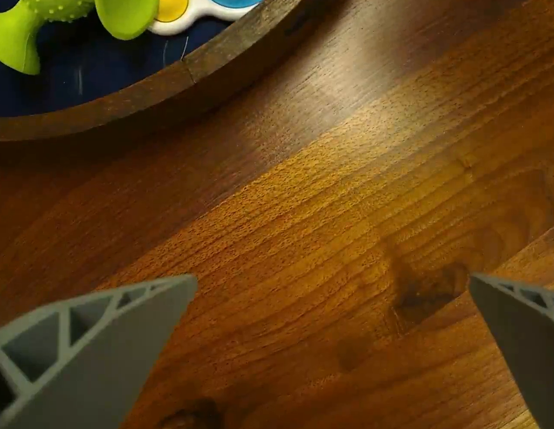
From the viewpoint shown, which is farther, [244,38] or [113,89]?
[113,89]

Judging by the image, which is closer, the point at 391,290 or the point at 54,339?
the point at 54,339

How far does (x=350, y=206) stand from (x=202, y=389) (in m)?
0.14

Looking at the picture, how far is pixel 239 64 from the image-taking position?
0.21 m

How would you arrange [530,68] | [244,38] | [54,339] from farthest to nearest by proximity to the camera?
[530,68] → [244,38] → [54,339]

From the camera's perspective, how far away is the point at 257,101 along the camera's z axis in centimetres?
25.3

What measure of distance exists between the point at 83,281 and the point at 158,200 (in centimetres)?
7.0

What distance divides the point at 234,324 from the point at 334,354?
0.06 metres

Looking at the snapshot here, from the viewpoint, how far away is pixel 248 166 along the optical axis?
0.26 meters

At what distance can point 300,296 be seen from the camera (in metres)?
0.25

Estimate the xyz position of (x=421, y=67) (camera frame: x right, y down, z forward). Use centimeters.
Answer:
(8.9, -8.9, 24.1)

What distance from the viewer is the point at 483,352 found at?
0.790ft

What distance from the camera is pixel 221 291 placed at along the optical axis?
0.845 feet

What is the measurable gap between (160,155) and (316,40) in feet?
0.39

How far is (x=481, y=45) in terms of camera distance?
0.777 ft

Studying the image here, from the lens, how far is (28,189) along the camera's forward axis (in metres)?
0.27

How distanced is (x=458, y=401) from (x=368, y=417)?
55 mm

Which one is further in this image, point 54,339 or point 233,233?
point 233,233

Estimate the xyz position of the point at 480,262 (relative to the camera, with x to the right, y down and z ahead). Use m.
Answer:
(0.122, 0.031, 0.240)

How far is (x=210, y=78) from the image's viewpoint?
211mm

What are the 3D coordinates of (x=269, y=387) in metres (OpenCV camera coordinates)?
(-0.005, 0.104, 0.256)

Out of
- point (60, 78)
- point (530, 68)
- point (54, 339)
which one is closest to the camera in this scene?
point (54, 339)

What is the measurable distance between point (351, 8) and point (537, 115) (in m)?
0.14
